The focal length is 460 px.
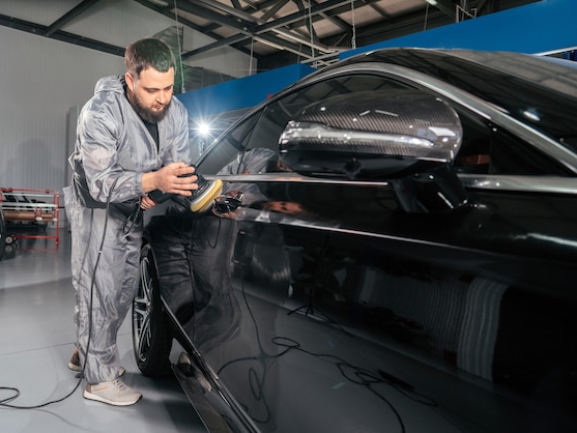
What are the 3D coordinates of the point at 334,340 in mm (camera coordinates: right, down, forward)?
(78, 212, 790)

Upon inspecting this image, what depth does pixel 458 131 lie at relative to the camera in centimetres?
61

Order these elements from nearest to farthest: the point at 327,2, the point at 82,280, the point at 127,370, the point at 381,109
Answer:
the point at 381,109, the point at 82,280, the point at 127,370, the point at 327,2

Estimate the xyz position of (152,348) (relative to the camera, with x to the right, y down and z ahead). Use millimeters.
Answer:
(-603, 587, 2034)

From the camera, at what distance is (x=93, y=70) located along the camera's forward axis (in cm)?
1157

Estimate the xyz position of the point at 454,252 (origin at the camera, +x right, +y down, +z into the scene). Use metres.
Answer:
(0.23, 0.05, 0.63)

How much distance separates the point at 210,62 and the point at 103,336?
913cm

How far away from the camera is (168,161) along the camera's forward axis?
199 cm

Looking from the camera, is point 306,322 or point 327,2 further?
point 327,2

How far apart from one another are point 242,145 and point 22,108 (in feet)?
36.1

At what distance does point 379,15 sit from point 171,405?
904cm

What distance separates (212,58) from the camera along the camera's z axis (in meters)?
10.3

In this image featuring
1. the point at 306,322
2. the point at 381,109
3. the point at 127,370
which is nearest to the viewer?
the point at 381,109

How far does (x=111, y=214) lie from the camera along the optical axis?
73.9 inches

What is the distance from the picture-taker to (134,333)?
227 centimetres

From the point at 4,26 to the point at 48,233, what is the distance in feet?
15.6

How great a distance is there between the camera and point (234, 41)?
421 inches

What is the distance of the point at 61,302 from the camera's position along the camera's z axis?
3.61 m

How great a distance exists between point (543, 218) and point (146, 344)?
75.7 inches

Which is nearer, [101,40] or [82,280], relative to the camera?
[82,280]

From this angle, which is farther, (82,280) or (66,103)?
(66,103)

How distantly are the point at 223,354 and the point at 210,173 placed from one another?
0.77 m

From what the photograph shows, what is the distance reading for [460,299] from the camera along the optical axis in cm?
60
